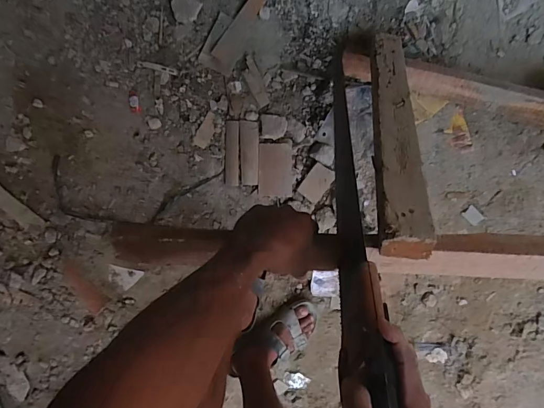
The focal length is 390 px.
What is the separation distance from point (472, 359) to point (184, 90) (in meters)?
1.007

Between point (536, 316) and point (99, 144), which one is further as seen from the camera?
point (536, 316)

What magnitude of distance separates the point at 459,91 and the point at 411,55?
0.141 m

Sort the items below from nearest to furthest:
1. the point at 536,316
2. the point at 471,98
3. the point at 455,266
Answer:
the point at 455,266 < the point at 471,98 < the point at 536,316

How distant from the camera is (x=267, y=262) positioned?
1.298 ft

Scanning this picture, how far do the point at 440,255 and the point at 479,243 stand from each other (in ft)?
0.170

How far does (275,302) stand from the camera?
98.9cm

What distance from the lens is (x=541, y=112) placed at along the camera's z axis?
815 mm

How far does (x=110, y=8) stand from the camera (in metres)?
0.868

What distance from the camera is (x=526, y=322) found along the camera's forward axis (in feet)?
3.343

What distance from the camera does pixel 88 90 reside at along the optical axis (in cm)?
88.3

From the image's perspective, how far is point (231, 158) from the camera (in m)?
0.920

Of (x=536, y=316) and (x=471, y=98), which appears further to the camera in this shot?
(x=536, y=316)

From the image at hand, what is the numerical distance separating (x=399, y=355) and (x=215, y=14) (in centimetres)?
80.4

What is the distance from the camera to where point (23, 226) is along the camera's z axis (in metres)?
0.927

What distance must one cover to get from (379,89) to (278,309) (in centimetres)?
59.1

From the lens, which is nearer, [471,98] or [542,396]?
[471,98]

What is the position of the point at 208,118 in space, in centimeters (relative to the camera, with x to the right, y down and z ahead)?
(-14.8, -20.0, 91.2)

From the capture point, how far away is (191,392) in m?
0.266

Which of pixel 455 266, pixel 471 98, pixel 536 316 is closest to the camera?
pixel 455 266

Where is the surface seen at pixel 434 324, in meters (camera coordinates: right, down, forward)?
(0.423, 0.314, 1.016)

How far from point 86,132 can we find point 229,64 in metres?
0.363

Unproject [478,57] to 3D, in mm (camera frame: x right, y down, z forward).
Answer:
(472, -336, 892)
